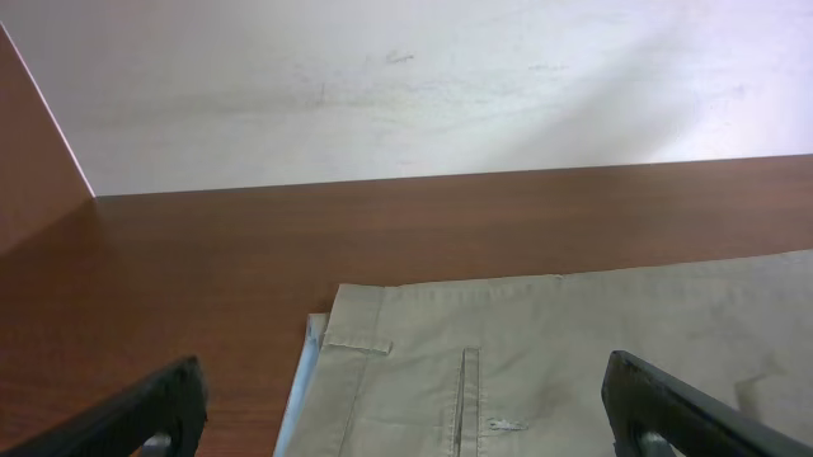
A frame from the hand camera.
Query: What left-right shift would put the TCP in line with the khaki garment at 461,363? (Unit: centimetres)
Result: About 4.1 centimetres to the right.
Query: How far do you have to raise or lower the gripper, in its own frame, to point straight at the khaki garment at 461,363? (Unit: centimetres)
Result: Shift 15.8 centimetres down.
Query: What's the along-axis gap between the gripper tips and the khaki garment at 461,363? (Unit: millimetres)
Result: 167 millimetres from the fingertips.
